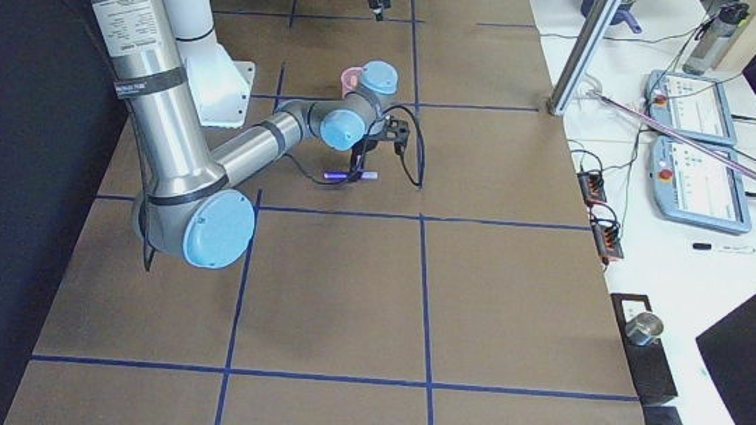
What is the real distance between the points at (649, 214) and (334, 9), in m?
1.143
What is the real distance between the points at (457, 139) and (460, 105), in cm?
13.1
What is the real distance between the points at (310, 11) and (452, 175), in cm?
80.5
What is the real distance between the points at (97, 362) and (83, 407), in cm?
8.8
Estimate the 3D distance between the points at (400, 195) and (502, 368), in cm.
46.7
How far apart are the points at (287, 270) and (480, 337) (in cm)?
43.4
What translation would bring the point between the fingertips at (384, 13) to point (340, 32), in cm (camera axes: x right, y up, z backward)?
-12.0, 2.4, -20.9
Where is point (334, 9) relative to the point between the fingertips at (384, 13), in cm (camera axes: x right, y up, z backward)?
-13.7, 12.9, -27.8
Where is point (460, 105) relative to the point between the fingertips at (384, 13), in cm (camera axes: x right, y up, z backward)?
21.5, -25.8, -1.0
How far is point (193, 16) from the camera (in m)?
1.226
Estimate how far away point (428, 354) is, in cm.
104.6
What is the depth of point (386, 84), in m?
1.007
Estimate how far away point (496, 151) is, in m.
1.370
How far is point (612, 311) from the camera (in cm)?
110.2
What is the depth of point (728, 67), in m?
1.709
